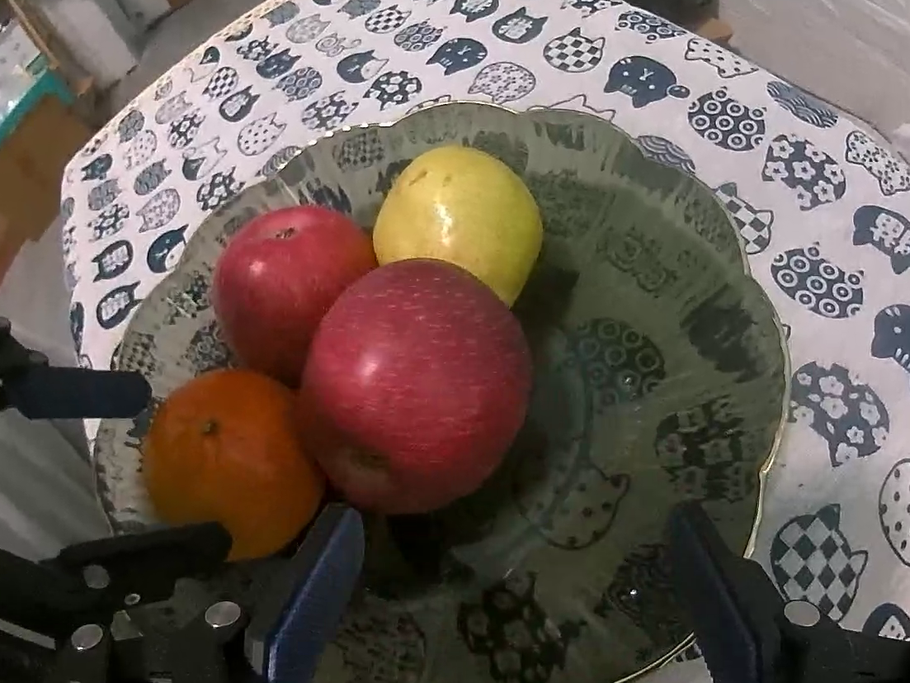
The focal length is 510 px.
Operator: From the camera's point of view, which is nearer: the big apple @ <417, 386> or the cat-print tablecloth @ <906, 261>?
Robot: big apple
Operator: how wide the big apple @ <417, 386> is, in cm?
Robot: 7.1
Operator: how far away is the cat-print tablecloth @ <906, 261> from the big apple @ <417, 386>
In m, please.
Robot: 0.205
